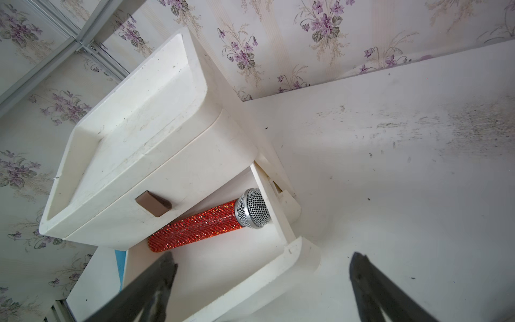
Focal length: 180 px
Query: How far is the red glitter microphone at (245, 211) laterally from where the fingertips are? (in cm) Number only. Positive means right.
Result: -1.9
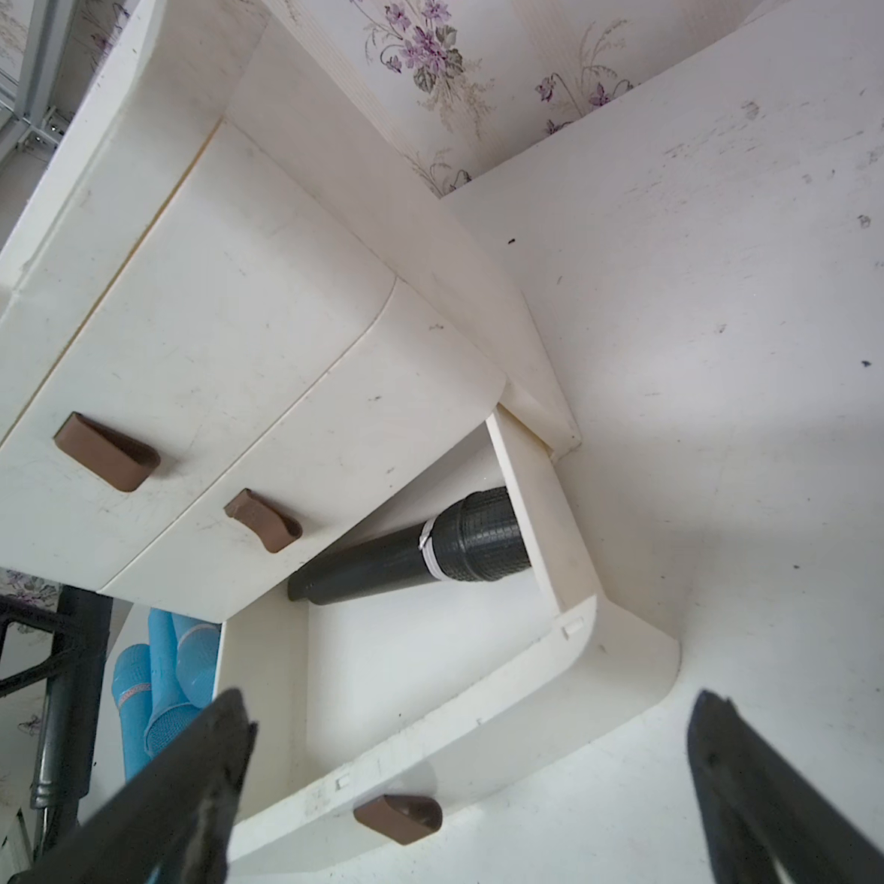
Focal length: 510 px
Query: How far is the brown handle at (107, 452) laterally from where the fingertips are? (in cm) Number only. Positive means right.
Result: -15.2
